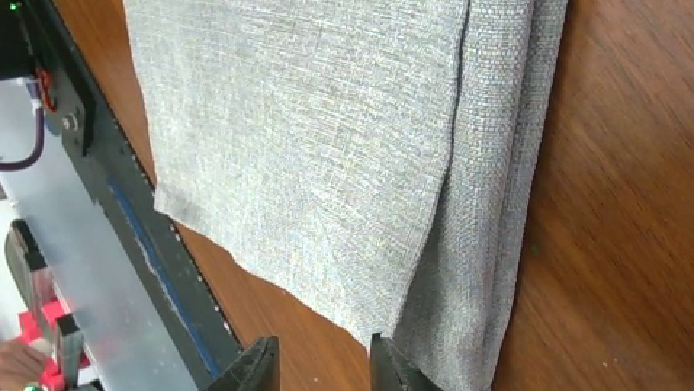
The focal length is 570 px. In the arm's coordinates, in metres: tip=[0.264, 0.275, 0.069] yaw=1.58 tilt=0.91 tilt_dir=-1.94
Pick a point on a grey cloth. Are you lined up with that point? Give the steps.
Grey cloth: at (347, 77)
Where the gripper would land if it went straight down: (438, 285)
Error right in the image ~ -0.051 m
Error up in the image ~ 0.051 m
Image right, in the arm's axes = (cos(yaw), sin(yaw)) = (cos(1.58), sin(1.58)) = (-0.009, 1.000)
Image up, in the arm's axes = (-sin(yaw), cos(yaw)) = (-1.000, -0.009)
Move = error right * image right + error up * image up = -0.051 * (-0.009, 1.000) + 0.051 * (-1.000, -0.009) = (-0.051, -0.051) m
New position = tip + move = (0.264, 0.275) + (-0.051, -0.051) = (0.213, 0.224) m
Distance to move = sqrt((-0.051)**2 + (-0.051)**2) = 0.072 m
Lined up (within 0.02 m)? 0.072 >= 0.02, so no
